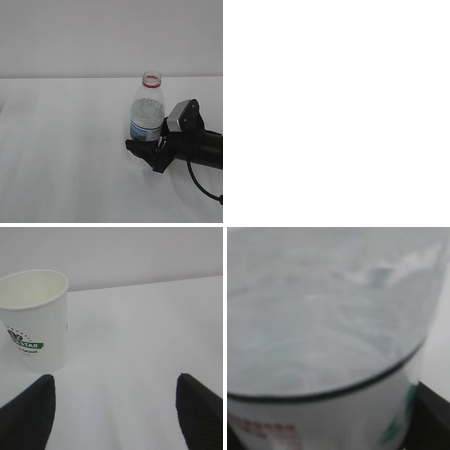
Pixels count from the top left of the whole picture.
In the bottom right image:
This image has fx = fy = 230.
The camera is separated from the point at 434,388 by 19.2 cm.
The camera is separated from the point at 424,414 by 7.9 cm.
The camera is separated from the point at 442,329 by 25.2 cm.
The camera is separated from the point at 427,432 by 7.7 cm.
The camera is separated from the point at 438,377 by 20.2 cm.
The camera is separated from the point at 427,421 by 7.7 cm.
